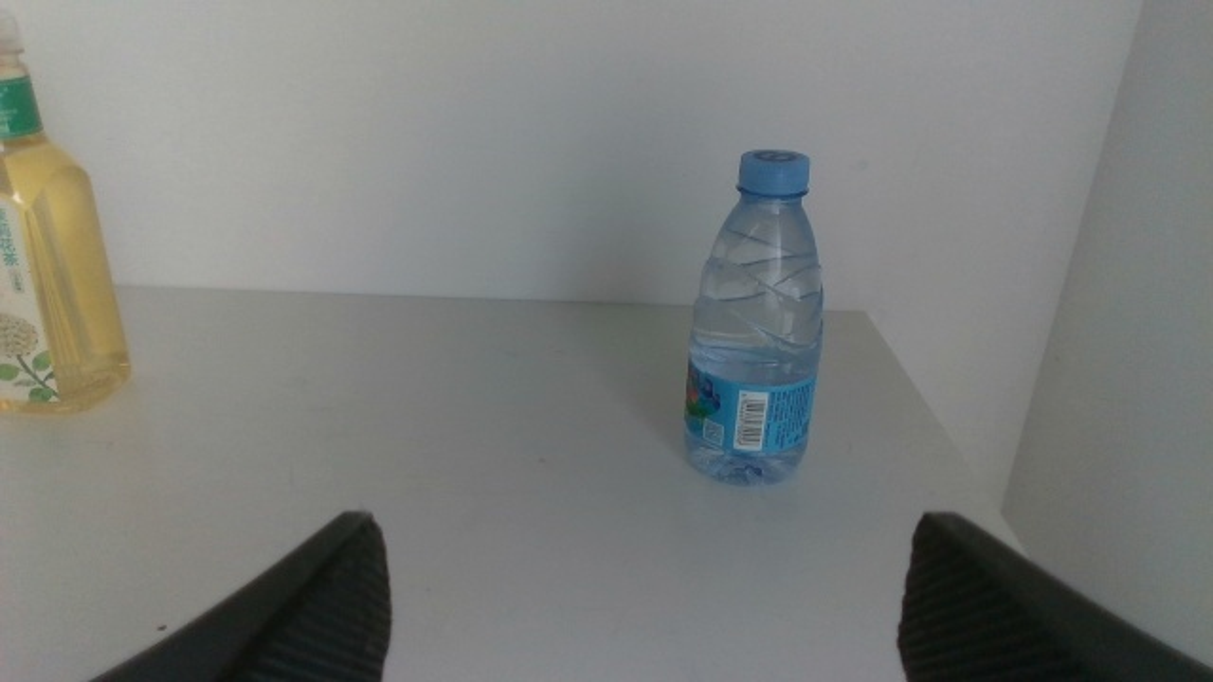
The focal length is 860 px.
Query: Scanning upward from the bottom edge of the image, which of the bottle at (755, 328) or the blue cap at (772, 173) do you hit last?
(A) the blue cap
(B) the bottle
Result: A
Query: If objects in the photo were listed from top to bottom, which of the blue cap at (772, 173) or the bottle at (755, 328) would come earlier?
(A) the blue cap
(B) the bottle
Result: A
